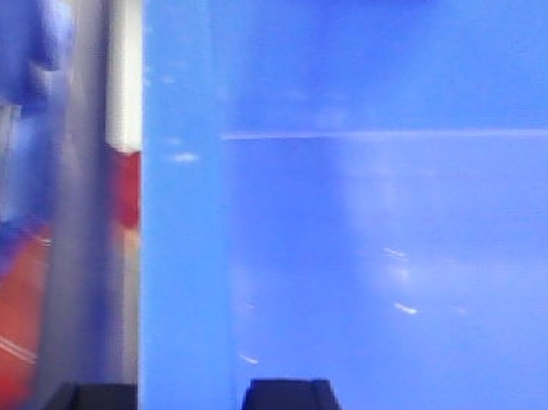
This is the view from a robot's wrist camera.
The range from the camera to point x=362, y=369 is 266mm.
Relative to the camera, point x=256, y=126 sits at a depth of 355mm.
Point x=276, y=296 has a depth from the camera of 297mm.
As far as I can tell, point x=400, y=167 is 337mm from the camera.
The distance from point x=276, y=296 to point x=331, y=216 is 44mm.
Comparing point x=85, y=301 with point x=331, y=216, the nearer to the camera is point x=331, y=216.
Point x=211, y=274 sits 120mm from the camera.
